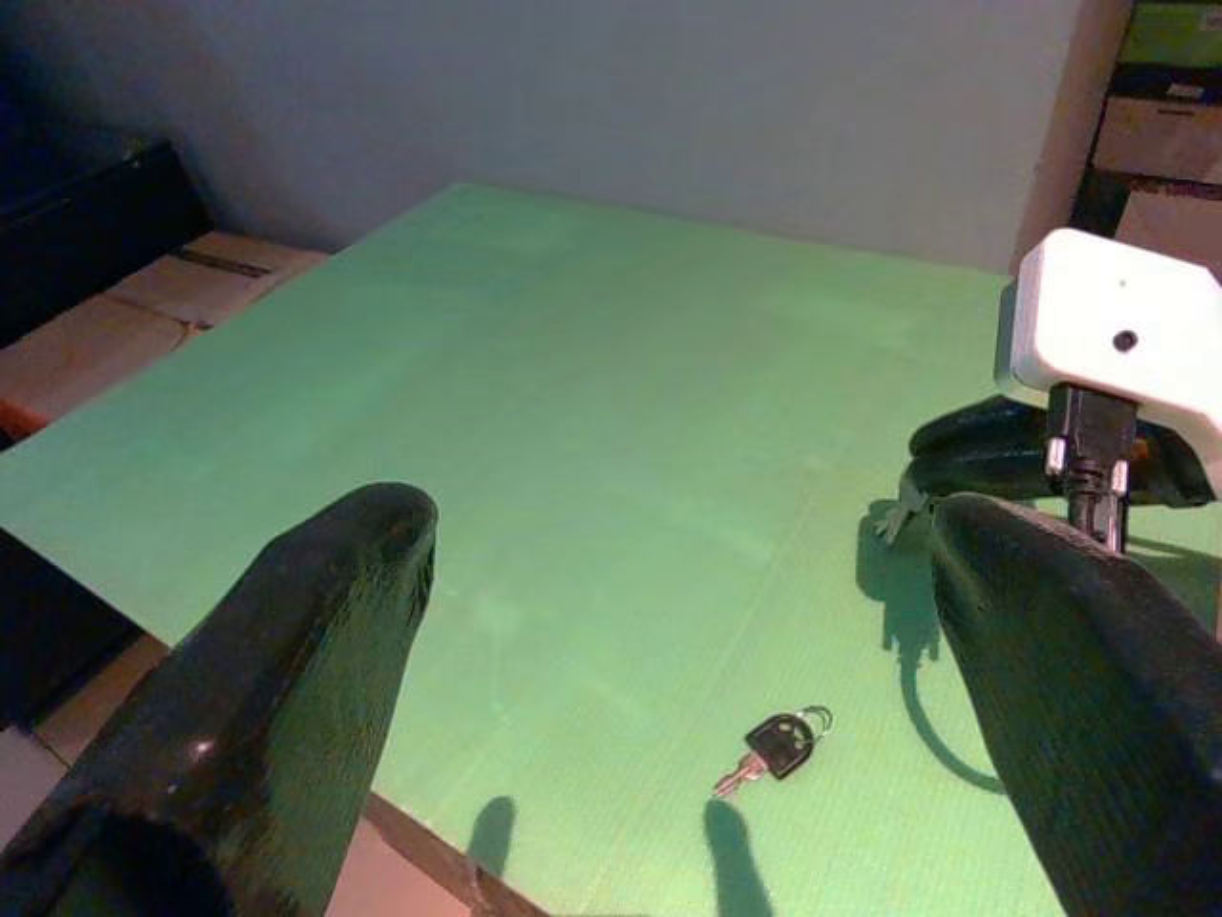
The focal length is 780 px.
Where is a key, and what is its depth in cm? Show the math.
Pixel: (783, 740)
Endpoints: (714, 792), (828, 711)
Size in pixels = √((828 − 714)² + (792 − 711)²) = 140 px
Physical size ≈ 5.4 cm
Depth = focal length × physical size ÷ size in pixels = 780 × 5.4 ÷ 140 = 30.1 cm
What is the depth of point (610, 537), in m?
0.365
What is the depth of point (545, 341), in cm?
48.9
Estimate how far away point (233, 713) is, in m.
0.058
